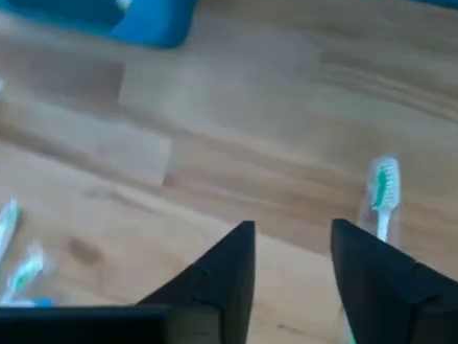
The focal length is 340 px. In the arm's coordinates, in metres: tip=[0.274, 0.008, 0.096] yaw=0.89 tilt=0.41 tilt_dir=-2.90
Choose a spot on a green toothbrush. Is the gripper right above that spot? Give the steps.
Green toothbrush: pixel (382, 196)
Going straight down, the gripper lands at: (339, 185)
Error right in the picture ≈ 0.025 m
Error up in the picture ≈ -0.005 m
Picture right, in the arm's axes = (cos(yaw), sin(yaw)) = (cos(0.89), sin(0.89)) = (0.629, 0.777)
Picture up, in the arm's axes = (-sin(yaw), cos(yaw)) = (-0.777, 0.629)
Move = error right × picture right + error up × picture up = 0.025 × (0.629, 0.777) + (-0.005) × (-0.777, 0.629) = (0.020, 0.016) m
New position = tip + move = (0.274, 0.008) + (0.020, 0.016) = (0.294, 0.024) m
Length of the move = √(0.020² + 0.016²) = 0.026 m
Lined up (within 0.02 m)? 0.026 ≥ 0.02, so no
